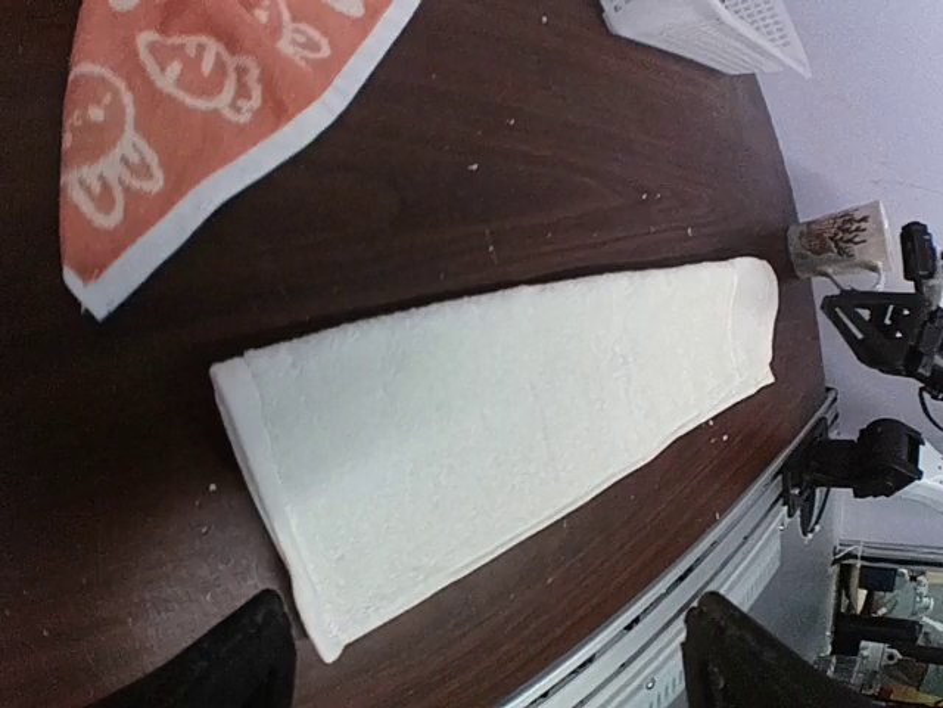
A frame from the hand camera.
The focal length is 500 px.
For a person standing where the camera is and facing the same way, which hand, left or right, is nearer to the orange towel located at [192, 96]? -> left
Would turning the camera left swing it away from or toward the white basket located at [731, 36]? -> away from
